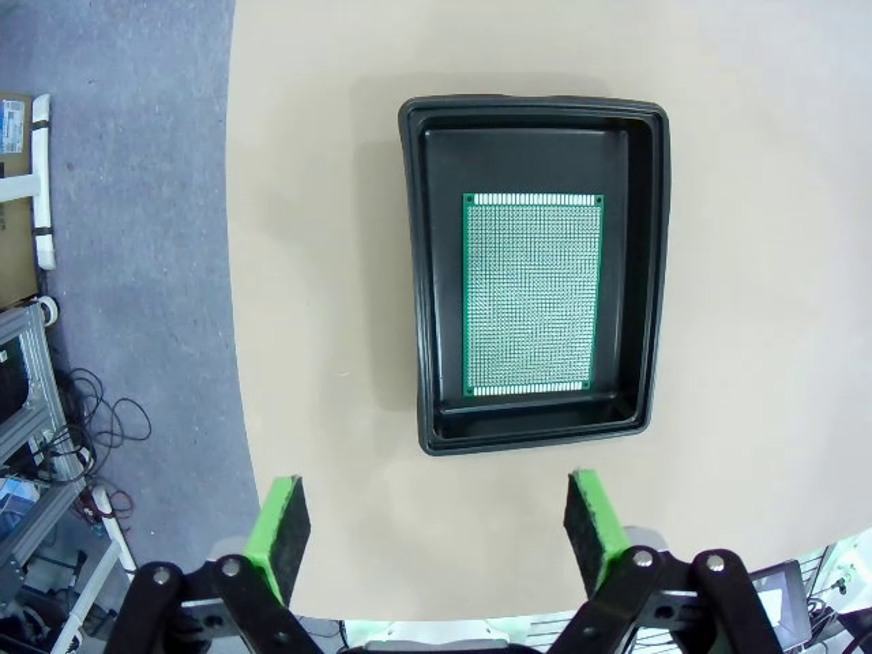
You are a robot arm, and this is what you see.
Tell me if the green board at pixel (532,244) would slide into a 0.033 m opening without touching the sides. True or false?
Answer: false
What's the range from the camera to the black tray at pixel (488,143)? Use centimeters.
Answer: The black tray at pixel (488,143) appears at a camera distance of 24.3 cm.
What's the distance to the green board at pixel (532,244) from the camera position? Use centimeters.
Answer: The distance from the camera to the green board at pixel (532,244) is 26.4 cm.
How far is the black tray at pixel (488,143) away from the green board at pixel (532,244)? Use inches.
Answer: Measured point to point, the black tray at pixel (488,143) and the green board at pixel (532,244) are 2.4 in apart.
